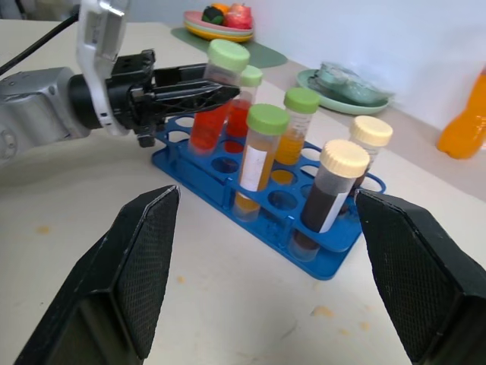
Prompt: When the cream cap at (343, 157) is dragged toward the photo's centre, which side of it leads, left or right?
Response: left

Prompt: Suppose the green cap at (267, 119) is moved to where the cream cap at (343, 157) now sits. Which way does it go in the image, left or right?
Response: right

